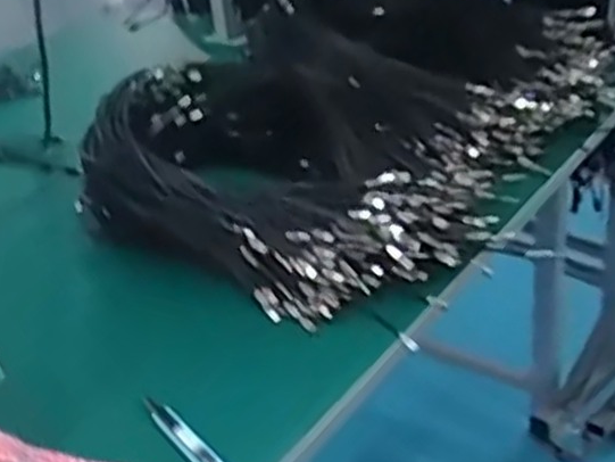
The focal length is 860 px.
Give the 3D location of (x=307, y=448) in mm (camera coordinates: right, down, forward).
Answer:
(0, 227, 892)

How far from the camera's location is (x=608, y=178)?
141.1cm

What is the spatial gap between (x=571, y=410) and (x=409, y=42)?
0.73m

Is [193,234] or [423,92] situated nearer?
[193,234]

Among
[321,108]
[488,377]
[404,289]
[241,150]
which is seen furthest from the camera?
[488,377]

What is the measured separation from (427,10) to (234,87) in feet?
1.18

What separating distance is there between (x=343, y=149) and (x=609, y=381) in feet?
2.89

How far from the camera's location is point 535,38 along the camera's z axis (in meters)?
1.12

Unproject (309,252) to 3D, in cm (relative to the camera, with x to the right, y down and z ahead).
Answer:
(0.2, 2.1, 86.2)

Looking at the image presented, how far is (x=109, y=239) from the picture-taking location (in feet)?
3.41

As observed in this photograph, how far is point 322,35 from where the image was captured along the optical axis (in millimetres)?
1067

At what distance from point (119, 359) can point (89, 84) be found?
904mm

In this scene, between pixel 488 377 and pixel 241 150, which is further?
pixel 488 377

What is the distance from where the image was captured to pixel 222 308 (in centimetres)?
89.1

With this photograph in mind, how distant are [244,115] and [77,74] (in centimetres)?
74.5

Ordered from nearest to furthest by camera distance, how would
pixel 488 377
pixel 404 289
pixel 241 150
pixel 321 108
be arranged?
pixel 404 289, pixel 321 108, pixel 241 150, pixel 488 377

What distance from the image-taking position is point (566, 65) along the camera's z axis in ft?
3.58

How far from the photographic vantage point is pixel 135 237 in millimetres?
993

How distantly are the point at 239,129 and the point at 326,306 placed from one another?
0.35m

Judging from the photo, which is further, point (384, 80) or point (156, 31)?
point (156, 31)

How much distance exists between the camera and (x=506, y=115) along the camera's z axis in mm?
1041

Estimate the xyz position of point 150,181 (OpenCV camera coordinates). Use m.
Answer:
(-0.167, -0.053, 0.909)

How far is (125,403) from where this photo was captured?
953 mm
